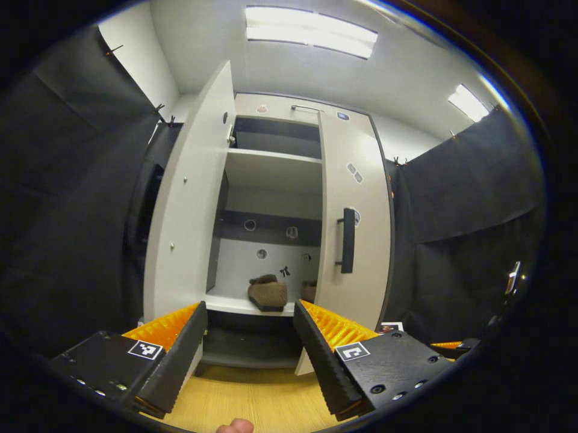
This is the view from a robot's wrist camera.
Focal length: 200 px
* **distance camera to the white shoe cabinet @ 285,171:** 55.1 centimeters
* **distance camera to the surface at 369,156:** 53.8 centimeters
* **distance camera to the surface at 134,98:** 56.4 centimeters
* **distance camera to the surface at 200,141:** 23.5 centimeters
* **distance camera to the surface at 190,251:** 24.9 centimeters
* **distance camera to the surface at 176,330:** 8.3 centimeters
